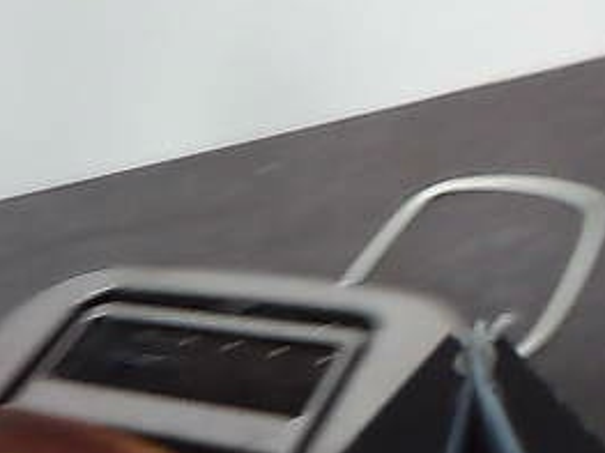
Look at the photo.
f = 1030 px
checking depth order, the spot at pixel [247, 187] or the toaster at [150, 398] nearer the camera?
the toaster at [150, 398]
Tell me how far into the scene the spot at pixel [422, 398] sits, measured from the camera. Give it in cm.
11.0 cm
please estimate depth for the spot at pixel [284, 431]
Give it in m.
0.407 m
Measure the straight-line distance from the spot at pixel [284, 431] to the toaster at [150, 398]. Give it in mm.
73 mm
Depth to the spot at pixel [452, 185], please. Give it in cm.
77.4 cm
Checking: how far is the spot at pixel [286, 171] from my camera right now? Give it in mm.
879 mm
